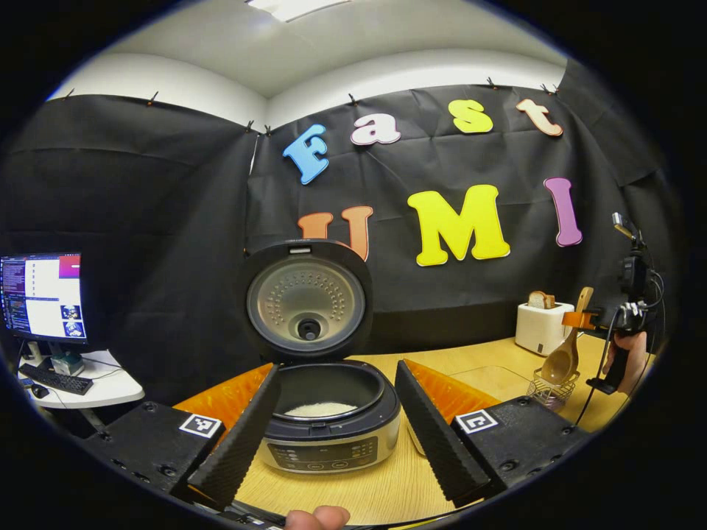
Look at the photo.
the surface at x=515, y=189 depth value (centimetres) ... 62.7
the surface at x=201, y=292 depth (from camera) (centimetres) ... 78.2
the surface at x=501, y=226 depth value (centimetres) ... 65.2
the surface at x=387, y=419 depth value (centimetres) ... 20.4
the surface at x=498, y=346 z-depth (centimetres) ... 64.0
